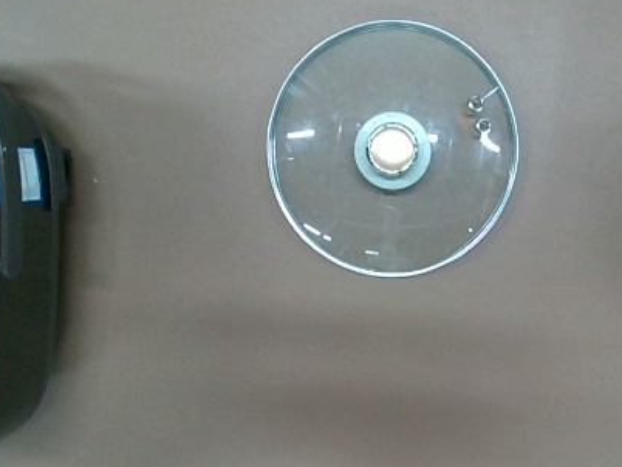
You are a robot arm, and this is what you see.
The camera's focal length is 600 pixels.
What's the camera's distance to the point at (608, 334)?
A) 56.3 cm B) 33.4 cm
A
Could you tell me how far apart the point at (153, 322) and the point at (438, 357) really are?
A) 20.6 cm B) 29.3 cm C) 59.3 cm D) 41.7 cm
B
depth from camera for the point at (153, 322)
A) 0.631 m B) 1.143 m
A
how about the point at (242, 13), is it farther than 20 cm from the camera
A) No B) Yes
B
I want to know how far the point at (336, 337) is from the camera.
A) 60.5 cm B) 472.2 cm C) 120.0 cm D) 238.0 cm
A
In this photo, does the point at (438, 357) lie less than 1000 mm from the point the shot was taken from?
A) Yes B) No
A
